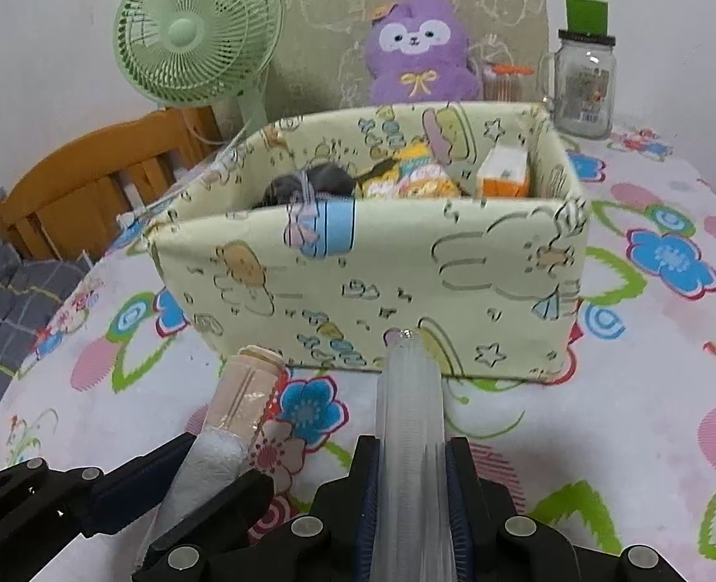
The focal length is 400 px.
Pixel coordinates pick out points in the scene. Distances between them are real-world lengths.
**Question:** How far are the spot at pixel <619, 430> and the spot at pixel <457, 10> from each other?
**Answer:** The segment joining the spot at pixel <619, 430> and the spot at pixel <457, 10> has a length of 57.7 cm.

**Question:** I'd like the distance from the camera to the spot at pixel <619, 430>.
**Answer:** Looking through the camera, the spot at pixel <619, 430> is about 14.8 cm away.

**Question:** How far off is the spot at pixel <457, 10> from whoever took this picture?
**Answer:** From the look of it, the spot at pixel <457, 10> is 47.1 cm from the camera.

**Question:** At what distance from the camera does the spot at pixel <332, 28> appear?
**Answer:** The range from the camera to the spot at pixel <332, 28> is 52.7 cm.

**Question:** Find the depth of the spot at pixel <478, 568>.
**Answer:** In this image, the depth of the spot at pixel <478, 568> is roughly 6.1 cm.

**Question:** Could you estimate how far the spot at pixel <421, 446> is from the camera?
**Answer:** The camera sees the spot at pixel <421, 446> at a depth of 10.9 cm.

